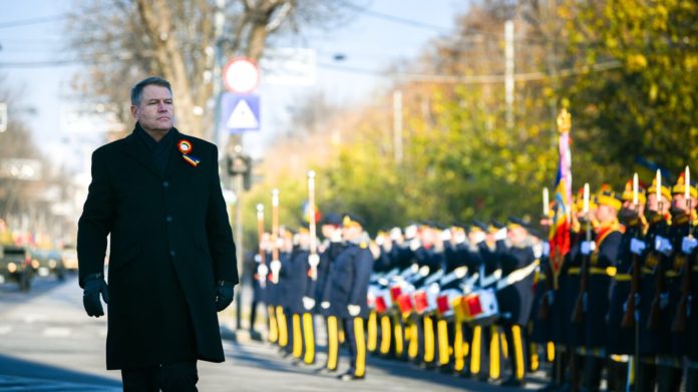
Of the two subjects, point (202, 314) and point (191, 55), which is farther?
point (191, 55)

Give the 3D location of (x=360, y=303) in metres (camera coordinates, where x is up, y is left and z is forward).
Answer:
(-1.17, -0.13, 19.27)

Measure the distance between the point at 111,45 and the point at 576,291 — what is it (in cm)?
3306

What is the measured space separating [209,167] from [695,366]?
6261 millimetres

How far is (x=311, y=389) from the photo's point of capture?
1608 centimetres

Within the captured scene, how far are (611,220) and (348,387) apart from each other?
321 cm

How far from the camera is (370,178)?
4828 centimetres

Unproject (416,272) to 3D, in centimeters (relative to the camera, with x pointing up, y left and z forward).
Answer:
(-98, -87, 2283)

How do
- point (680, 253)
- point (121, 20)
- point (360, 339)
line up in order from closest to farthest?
point (680, 253), point (360, 339), point (121, 20)

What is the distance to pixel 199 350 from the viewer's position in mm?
8164

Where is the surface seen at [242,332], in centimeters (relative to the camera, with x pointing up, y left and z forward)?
(-217, 170, 2809)

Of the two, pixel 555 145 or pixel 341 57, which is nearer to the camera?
pixel 555 145

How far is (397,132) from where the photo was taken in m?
70.3

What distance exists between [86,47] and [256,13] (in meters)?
8.08

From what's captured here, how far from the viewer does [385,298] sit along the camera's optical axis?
22594mm

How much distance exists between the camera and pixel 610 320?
14750 millimetres

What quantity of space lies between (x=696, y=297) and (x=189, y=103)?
2922 centimetres

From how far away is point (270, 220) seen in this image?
227ft

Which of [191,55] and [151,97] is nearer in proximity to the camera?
[151,97]

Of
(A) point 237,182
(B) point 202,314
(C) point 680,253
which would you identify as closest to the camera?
(B) point 202,314

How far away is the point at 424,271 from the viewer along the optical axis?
72.7ft

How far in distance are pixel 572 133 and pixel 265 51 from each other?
1370 centimetres

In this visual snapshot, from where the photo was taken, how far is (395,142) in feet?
234
